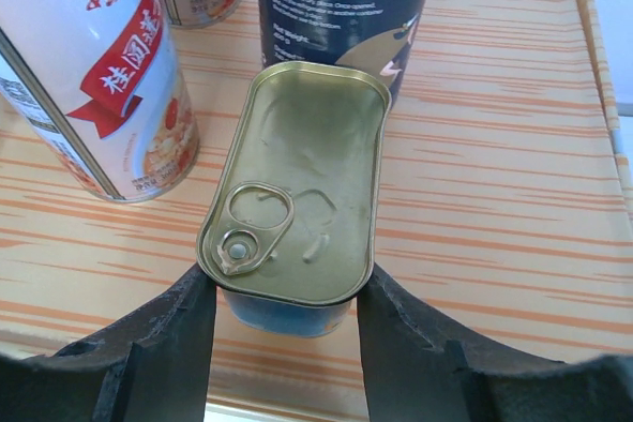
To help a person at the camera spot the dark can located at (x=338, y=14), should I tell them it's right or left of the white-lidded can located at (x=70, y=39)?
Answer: right
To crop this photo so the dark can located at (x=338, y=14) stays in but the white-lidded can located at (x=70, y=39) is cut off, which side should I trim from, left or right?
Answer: left
